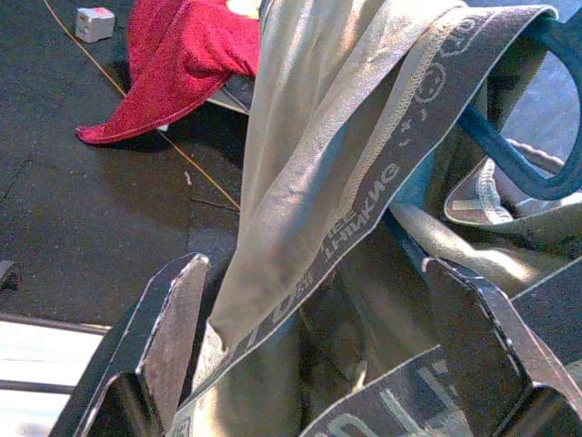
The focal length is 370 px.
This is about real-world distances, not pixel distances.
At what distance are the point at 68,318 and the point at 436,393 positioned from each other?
2.840 ft

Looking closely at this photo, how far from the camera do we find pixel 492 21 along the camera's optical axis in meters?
0.116

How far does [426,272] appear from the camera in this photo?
0.112m

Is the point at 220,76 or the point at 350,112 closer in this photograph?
the point at 350,112

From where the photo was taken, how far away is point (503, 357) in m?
0.071

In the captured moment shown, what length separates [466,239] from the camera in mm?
151

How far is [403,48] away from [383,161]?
0.045 meters

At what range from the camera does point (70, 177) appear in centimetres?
101.0

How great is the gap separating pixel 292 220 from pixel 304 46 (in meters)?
0.103

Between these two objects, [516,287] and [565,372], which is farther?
[516,287]

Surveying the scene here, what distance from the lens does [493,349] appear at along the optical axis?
7.5 cm

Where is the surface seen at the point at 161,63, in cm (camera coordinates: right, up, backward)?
(-37.2, 42.4, -104.4)

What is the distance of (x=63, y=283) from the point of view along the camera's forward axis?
82.4 cm

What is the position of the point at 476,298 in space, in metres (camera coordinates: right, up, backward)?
(0.040, -0.018, -0.083)

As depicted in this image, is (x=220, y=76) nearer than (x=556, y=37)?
No

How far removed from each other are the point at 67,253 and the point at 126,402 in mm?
949

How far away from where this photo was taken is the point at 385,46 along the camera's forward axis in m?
0.151

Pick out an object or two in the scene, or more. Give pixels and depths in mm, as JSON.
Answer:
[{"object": "pale garment", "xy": [309, 164], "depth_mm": 160}]
